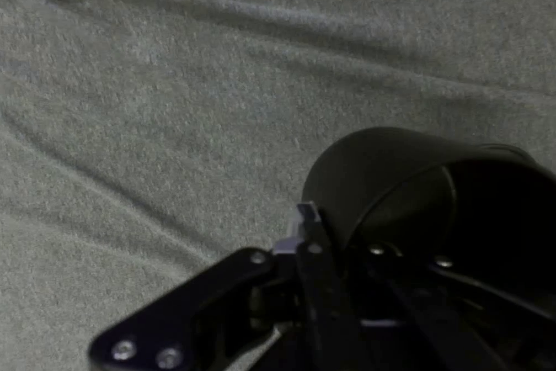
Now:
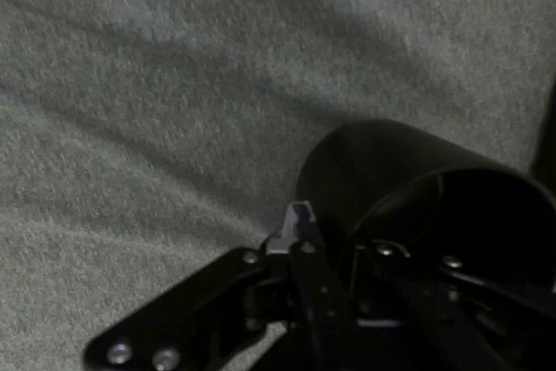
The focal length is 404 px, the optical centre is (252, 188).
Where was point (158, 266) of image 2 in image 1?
[140, 272]
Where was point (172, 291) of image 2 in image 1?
on the gripper
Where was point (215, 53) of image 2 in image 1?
[178, 139]
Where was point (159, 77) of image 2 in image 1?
[144, 152]
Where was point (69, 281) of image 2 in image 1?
[85, 275]
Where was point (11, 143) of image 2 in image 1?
[58, 186]
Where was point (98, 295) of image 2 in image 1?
[102, 287]
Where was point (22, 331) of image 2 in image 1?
[55, 305]
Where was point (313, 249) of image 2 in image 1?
on the gripper
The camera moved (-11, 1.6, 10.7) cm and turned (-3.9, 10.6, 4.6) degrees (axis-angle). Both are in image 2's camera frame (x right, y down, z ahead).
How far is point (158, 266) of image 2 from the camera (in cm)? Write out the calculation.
Same point in image 1: (140, 272)
Lens distortion: small
With the camera's turn undone = (140, 272) rotated by (3.9, -10.6, -4.6) degrees = (63, 261)
Disparity in x = 63 - 158 = -95 px
Pixels from centre = 63 - 252 = -189 px
Depth = (focal length * move right - pixels from centre * move ahead) / disparity = (404 * (-11) - (-189) * 10.7) / (-95) = (-4444 - (-2022.3)) / (-95) = -2421.7 / (-95) = 25.5 cm
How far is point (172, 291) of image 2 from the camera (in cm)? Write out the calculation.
Same point in image 1: it moves with the camera, so can't triangulate
Estimated depth ~ 10.3 cm
